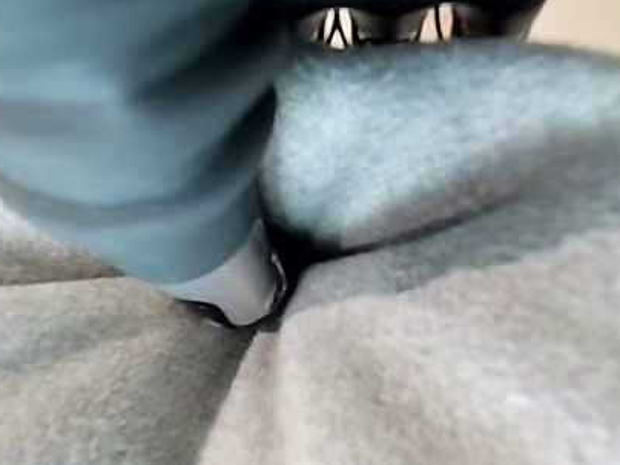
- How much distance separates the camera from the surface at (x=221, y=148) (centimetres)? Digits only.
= 7.1
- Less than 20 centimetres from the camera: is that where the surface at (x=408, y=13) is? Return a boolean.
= True
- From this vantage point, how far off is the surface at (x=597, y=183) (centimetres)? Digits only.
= 8.1
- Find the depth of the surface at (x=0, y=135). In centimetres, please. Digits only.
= 6.9
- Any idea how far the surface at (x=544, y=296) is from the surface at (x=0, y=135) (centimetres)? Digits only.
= 8.6
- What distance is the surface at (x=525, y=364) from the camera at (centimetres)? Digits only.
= 7.2
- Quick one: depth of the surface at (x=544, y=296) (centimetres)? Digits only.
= 7.8
